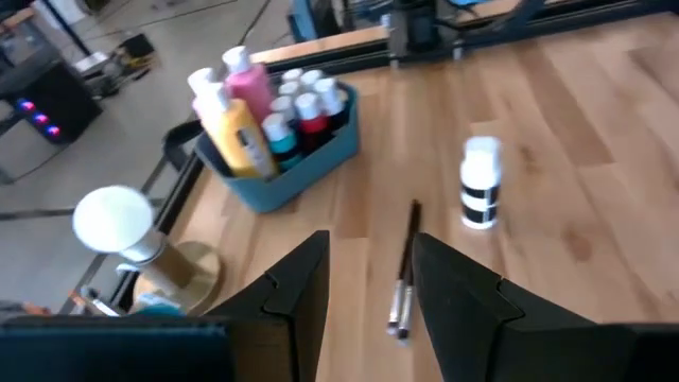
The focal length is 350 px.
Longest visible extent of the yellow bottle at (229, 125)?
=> 11.3cm
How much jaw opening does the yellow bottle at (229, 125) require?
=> 5.2cm
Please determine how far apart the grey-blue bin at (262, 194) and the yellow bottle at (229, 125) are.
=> 9.1cm
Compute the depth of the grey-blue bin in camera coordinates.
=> 40.8cm
